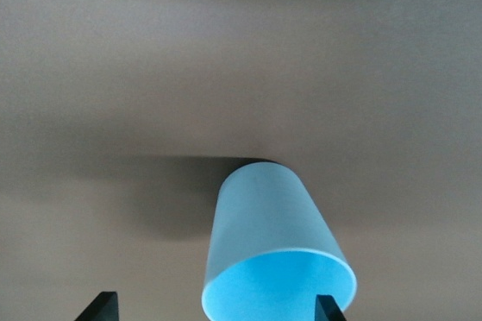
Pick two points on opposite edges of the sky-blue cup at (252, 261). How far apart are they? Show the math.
Physical size ≈ 7.0 cm
Endpoints: (202, 291), (323, 221)
Size in pixels = √((323 - 202)² + (291 - 221)²) = 140 px
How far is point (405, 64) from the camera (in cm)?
18.1
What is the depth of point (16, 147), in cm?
19.5
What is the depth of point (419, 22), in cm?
16.8
